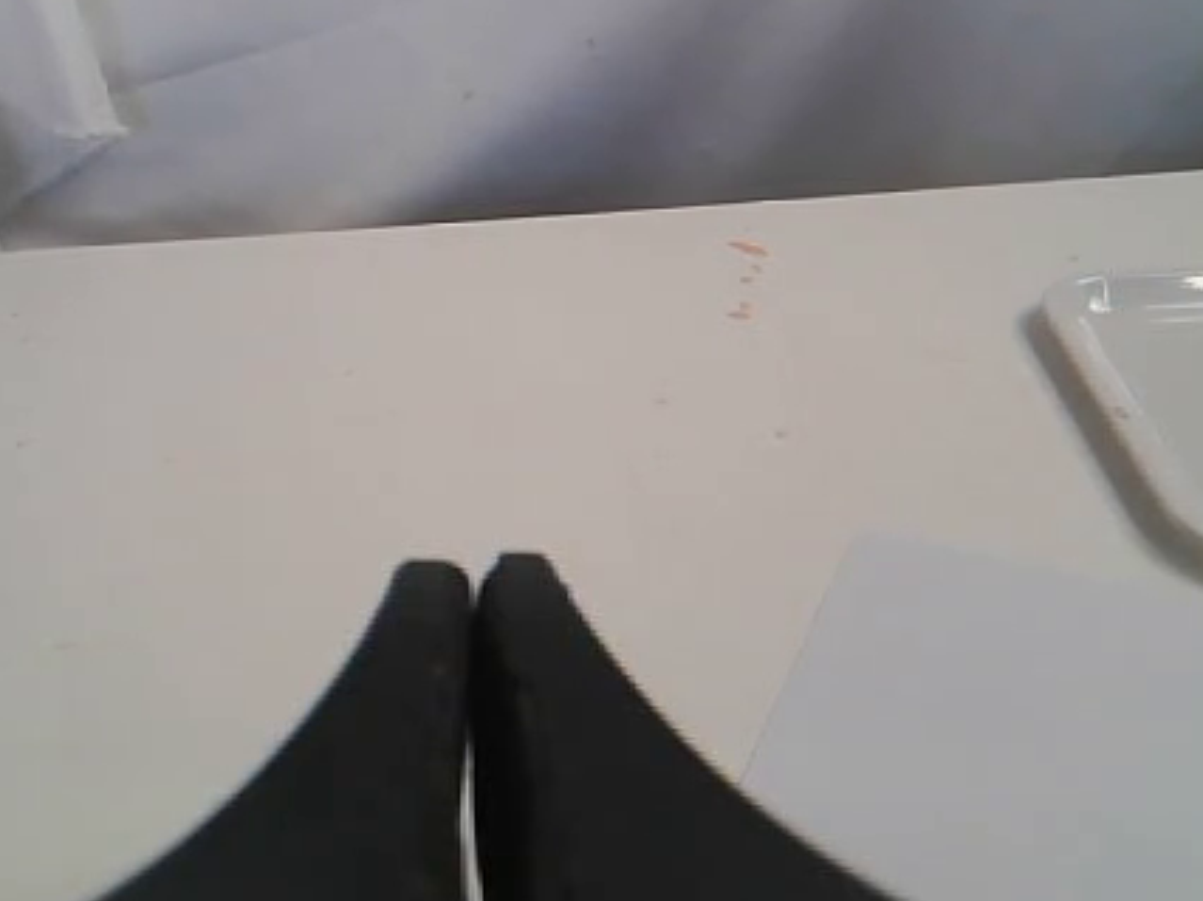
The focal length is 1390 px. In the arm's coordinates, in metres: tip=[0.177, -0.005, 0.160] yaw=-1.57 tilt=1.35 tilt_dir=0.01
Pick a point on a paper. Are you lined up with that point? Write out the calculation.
Paper: pixel (1105, 778)
Where the gripper would land if lowered straight down: below the picture
Offset right in the picture ≈ 0.146 m
Offset up in the picture ≈ 0.155 m
Picture right, in the arm's axes = (cos(yaw), sin(yaw)) = (cos(-1.57), sin(-1.57)) = (0.001, -1.000)
Picture up, in the arm's axes = (-sin(yaw), cos(yaw)) = (1.000, 0.001)
Move = offset right × picture right + offset up × picture up = 0.146 × (0.001, -1.000) + 0.155 × (1.000, 0.001) = (0.155, -0.146) m
Target = tip + move = (0.177, -0.005) + (0.155, -0.146) = (0.332, -0.151) m
Length of the move = √(0.155² + (-0.146)²) = 0.213 m
Lined up (within 0.02 m)? 0.213 ≥ 0.02, so no
